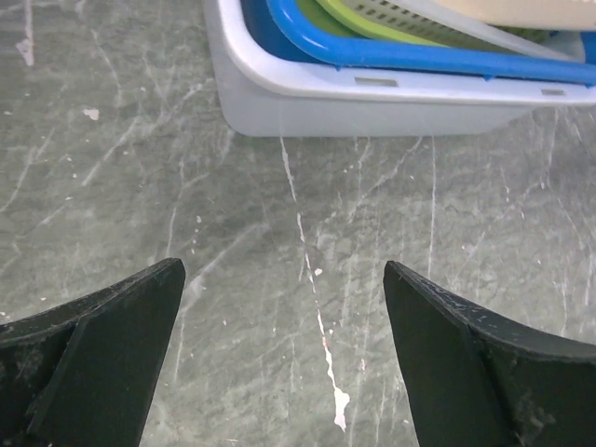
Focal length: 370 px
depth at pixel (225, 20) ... 0.233 metres
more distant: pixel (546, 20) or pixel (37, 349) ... pixel (546, 20)
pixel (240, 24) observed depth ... 0.233 metres
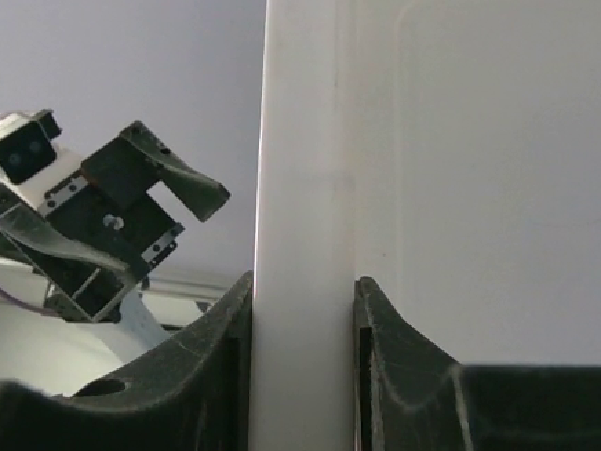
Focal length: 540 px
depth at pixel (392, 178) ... 0.271 metres
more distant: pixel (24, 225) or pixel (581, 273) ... pixel (24, 225)
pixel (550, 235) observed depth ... 0.272 metres
